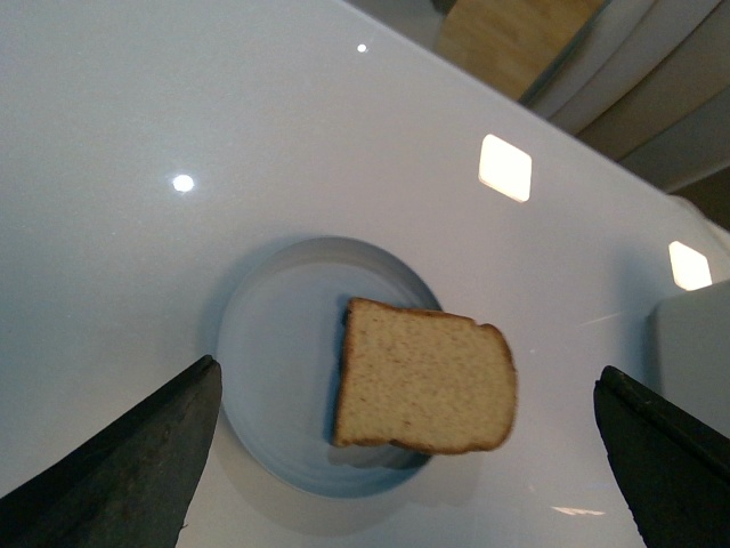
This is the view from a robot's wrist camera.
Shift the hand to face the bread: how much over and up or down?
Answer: 0.036 m right, 0.172 m down
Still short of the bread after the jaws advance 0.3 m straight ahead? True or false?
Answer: False
